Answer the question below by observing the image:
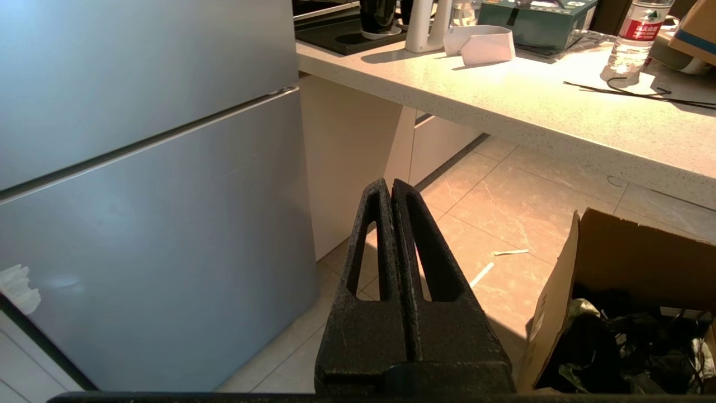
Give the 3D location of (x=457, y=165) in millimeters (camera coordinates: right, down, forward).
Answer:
(525, -189, 1901)

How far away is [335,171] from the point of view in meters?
1.140

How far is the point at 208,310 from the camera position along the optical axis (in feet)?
2.866

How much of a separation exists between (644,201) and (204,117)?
6.449 feet

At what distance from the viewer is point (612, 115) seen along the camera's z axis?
22.46 inches

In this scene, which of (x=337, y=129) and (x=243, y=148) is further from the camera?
(x=337, y=129)

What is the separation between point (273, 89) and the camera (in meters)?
0.751

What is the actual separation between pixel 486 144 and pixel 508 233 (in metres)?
0.698

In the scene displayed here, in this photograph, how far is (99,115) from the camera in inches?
21.10

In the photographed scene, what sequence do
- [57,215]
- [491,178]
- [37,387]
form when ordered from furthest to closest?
[491,178], [37,387], [57,215]

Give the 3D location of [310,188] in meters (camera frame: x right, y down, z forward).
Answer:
(-0.141, -0.041, 1.087)

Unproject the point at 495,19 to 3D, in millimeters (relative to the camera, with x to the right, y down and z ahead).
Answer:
(315, -416, 823)

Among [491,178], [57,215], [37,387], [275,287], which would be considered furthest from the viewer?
[491,178]

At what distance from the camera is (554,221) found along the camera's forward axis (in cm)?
160.3

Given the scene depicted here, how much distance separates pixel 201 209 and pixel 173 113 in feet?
0.678

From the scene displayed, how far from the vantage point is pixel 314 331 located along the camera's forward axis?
3.900 ft

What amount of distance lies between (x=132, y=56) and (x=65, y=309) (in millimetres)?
438

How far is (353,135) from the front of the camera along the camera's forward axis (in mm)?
1136

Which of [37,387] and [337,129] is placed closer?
[37,387]

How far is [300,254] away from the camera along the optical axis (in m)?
1.071

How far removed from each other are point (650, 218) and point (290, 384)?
5.572 ft

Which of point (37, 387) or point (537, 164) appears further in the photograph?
point (537, 164)

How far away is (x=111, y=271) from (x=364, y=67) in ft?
2.017
